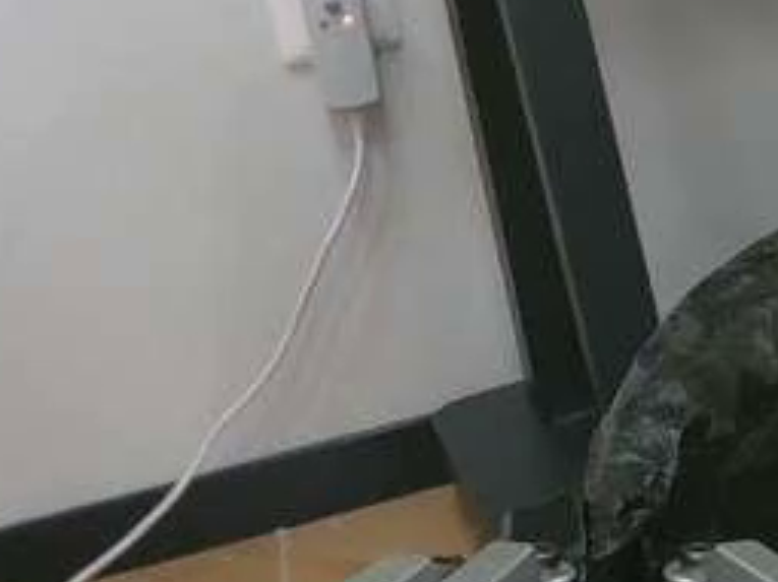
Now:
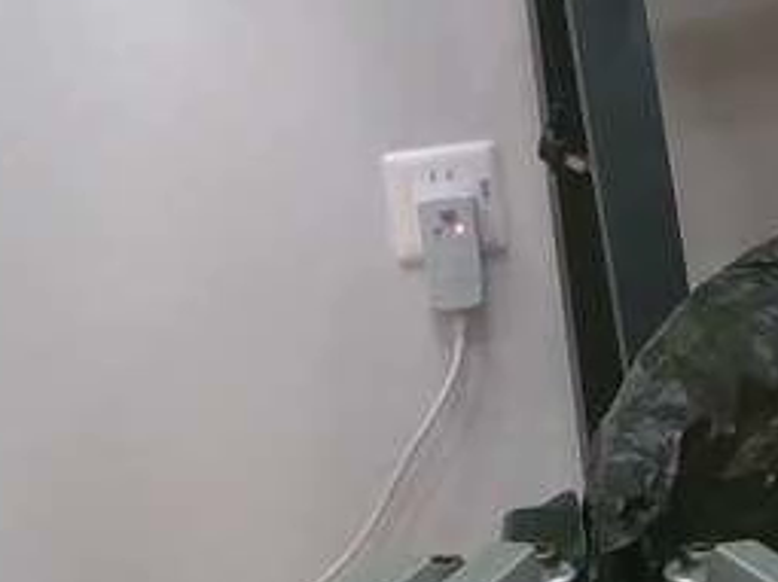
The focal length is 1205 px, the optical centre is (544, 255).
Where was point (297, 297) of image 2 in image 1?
[181, 110]
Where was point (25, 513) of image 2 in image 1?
out of view
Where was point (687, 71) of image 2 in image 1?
out of view
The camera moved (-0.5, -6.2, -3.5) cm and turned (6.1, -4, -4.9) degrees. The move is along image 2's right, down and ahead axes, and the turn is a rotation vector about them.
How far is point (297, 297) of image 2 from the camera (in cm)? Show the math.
Match in image 1: (181, 110)
Lens distortion: small
Without the rotation = (181, 110) rotated by (-6.1, 4, 4.9) degrees = (281, 214)
Parallax in y = 214 - 297 = -83 px
Pixels from centre = 214 - 255 = -41 px
Depth = (focal length * move down - pixels from centre * move ahead) / parallax = (1205 * (-6.2) - (-41) * (-3.5)) / (-83) = (-7471 - 143.5) / (-83) = -7614.5 / (-83) = 91.7 cm
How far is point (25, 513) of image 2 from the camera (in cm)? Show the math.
Match in image 1: out of view, so can't triangulate
Depth by eye: about 91.4 cm
